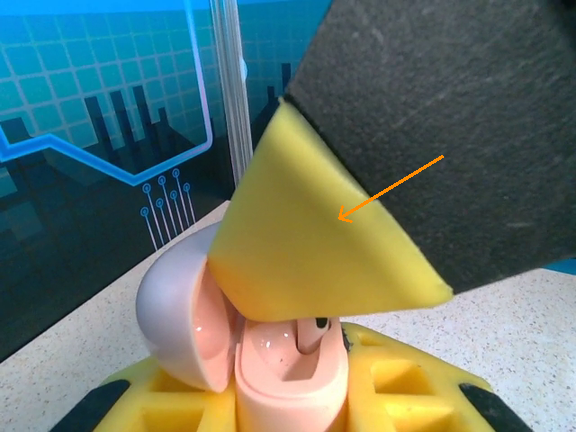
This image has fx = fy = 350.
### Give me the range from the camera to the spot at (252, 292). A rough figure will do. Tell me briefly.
Around 6 centimetres.

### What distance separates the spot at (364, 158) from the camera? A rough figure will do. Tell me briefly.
The depth is 4 centimetres.

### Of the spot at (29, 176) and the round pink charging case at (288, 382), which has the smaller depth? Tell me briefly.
Going with the round pink charging case at (288, 382).

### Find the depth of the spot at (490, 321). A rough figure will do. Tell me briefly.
48 centimetres, roughly.

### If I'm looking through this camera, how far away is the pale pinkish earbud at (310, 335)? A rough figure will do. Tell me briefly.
That's 7 centimetres.

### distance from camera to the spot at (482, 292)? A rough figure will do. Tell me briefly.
I'd say 53 centimetres.

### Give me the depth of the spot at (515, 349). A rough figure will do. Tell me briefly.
It's about 44 centimetres away.

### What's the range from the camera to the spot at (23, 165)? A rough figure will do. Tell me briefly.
About 45 centimetres from the camera.

